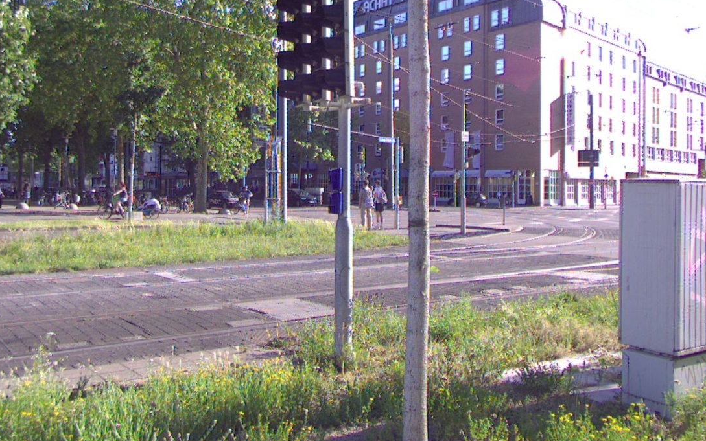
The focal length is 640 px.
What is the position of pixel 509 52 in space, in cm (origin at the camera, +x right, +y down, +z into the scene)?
(1729, -1815, 7353)

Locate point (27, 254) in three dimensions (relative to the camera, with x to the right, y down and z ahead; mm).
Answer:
(-6575, 687, 12219)

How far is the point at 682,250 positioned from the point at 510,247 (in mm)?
13208

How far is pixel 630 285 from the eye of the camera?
4536mm

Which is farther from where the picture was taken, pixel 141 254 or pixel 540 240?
pixel 540 240

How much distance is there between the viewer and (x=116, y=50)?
30.8 metres

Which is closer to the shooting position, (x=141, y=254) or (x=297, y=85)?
(x=297, y=85)

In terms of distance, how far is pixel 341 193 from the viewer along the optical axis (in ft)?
19.4

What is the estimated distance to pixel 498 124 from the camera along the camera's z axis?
75004 millimetres

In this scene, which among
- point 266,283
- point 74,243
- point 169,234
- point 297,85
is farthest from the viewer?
point 169,234

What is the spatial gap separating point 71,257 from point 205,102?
27.6 m

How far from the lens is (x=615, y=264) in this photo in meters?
4.61

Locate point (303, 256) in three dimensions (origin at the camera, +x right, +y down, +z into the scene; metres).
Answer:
(-1.15, 0.77, 14.43)

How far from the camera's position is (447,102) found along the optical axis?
80020mm

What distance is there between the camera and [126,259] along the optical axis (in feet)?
41.2

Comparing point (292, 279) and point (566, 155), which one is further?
point (566, 155)

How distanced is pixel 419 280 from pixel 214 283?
11.1 ft

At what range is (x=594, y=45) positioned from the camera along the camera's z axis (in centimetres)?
8305

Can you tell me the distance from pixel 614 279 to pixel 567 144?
7716cm

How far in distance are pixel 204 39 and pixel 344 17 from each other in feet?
102

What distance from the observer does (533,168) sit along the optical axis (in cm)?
7209

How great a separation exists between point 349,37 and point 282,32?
855 mm

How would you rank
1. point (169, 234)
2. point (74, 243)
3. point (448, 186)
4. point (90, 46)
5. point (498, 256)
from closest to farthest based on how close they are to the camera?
point (74, 243) → point (498, 256) → point (169, 234) → point (90, 46) → point (448, 186)
